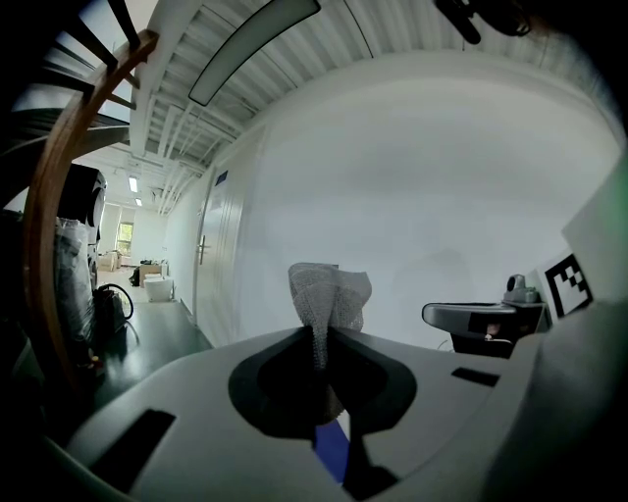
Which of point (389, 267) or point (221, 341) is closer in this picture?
point (389, 267)

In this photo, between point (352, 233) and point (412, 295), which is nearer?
point (412, 295)

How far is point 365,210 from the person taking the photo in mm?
557

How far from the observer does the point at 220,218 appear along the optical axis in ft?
4.086

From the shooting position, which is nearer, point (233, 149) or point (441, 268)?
point (441, 268)

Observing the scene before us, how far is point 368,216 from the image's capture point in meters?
0.549

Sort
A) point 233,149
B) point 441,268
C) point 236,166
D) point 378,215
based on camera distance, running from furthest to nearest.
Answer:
point 233,149, point 236,166, point 378,215, point 441,268

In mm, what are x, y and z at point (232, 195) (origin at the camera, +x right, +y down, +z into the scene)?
(-744, -507, 1157)

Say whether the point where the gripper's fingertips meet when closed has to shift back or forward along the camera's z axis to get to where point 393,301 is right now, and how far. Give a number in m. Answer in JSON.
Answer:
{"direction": "forward", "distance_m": 0.363}

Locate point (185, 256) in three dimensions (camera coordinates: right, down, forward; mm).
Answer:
(-2015, 54, 1858)

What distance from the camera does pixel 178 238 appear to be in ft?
7.869

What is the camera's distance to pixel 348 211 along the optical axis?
594 mm

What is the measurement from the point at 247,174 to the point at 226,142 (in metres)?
1.225

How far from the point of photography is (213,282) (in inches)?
47.21

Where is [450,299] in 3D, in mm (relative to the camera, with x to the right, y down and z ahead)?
(437, 152, 373)

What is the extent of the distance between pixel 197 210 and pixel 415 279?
2498 millimetres

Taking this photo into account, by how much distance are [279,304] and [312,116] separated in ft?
3.879

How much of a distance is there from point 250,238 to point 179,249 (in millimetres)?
2554

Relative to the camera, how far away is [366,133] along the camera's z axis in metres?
0.570

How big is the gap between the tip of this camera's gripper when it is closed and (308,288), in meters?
0.031

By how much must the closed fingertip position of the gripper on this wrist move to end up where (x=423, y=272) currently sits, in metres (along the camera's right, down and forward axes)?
(0.349, 0.011, 0.322)

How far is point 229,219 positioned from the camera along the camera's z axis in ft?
3.713

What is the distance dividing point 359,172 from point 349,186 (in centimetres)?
7.9

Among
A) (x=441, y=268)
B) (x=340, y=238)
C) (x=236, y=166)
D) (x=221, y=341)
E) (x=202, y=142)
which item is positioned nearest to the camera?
(x=441, y=268)

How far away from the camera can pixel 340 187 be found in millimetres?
623

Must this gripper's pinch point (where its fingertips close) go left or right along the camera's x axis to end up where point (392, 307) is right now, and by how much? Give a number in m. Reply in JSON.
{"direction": "right", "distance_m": 0.261}

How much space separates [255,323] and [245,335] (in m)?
0.175
